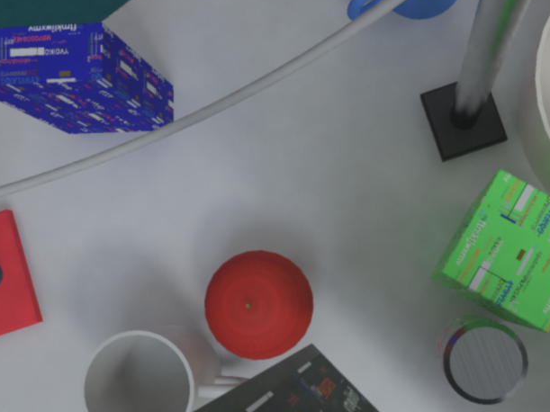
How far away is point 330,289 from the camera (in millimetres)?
683

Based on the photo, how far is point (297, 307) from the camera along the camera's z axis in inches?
24.50

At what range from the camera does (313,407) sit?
15.61 inches

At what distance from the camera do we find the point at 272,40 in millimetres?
711

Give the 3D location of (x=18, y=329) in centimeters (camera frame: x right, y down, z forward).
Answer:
(-21.4, 10.3, 71.7)

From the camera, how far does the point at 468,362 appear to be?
53.2 cm

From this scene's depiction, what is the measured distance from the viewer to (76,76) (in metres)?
0.548

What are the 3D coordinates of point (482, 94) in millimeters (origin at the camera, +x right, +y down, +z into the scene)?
(135, -72, 549)

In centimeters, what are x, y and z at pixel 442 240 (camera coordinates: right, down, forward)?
(13.3, 2.8, 67.4)

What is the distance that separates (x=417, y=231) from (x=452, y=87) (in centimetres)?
11.7

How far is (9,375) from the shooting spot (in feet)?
2.350

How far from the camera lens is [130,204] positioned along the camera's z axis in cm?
71.5

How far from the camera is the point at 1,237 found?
0.713 m

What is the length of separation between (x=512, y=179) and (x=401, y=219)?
8.20 inches
